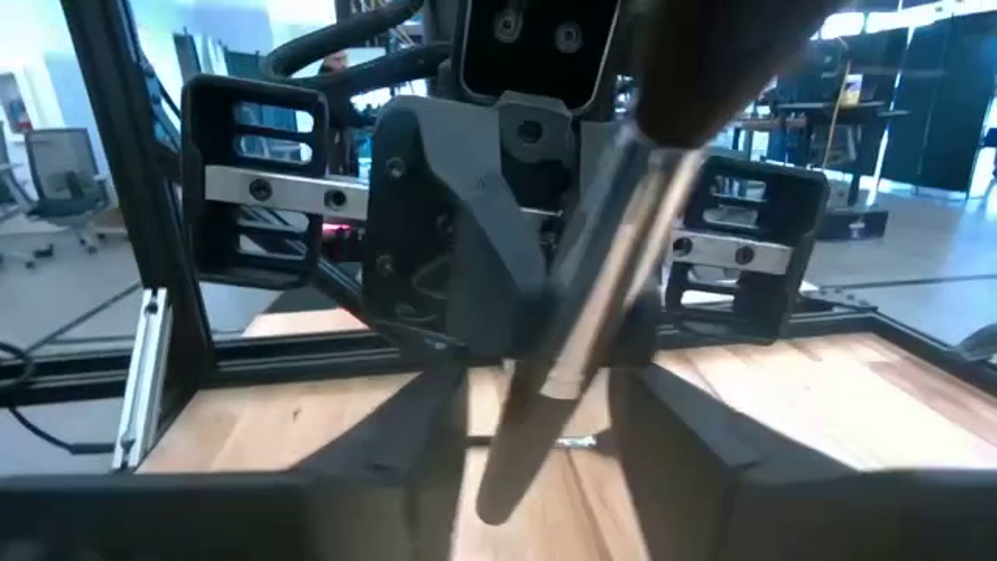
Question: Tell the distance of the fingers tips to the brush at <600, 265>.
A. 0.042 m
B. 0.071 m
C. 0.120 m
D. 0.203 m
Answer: A

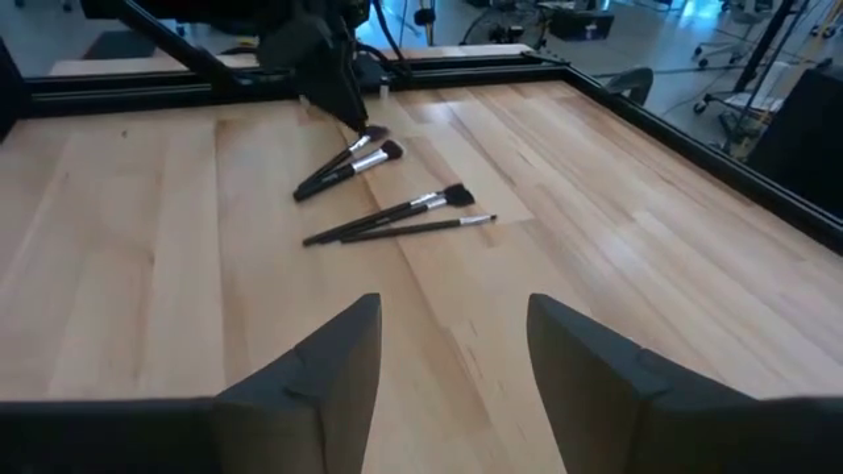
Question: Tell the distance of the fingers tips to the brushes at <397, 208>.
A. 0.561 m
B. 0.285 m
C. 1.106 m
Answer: B

